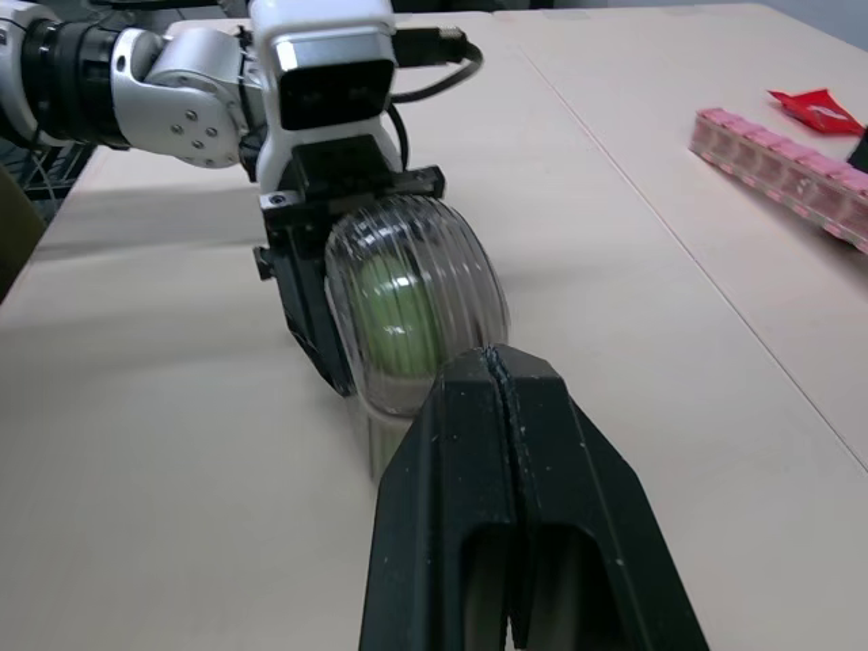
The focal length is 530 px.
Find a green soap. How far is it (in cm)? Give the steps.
Pixel: (393, 305)
Endpoints: (360, 328), (430, 307)
Span in pixels = √((430 - 360)² + (328 - 307)²) = 73 px
Actual span ≈ 1.9 cm
Distance from the camera = focal length × actual span / span in pixels = 530 × 1.9 / 73 = 13.8 cm
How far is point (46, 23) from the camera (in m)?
0.250
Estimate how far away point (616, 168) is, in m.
0.385
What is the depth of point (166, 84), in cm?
24.7
